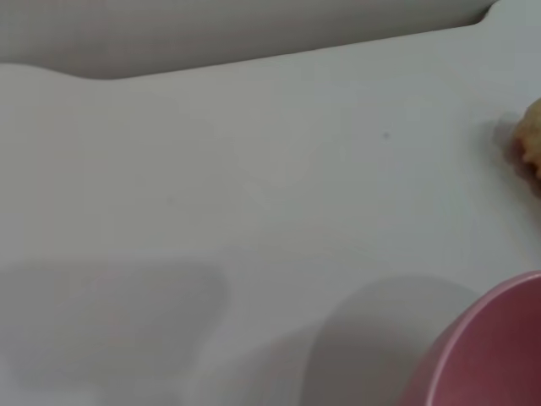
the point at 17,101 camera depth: 0.27 m
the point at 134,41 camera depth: 0.31 m
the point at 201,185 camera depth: 0.27 m
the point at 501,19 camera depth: 0.44 m
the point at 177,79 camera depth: 0.31 m
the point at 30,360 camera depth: 0.21 m
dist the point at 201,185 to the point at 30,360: 0.11 m
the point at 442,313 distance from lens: 0.26 m
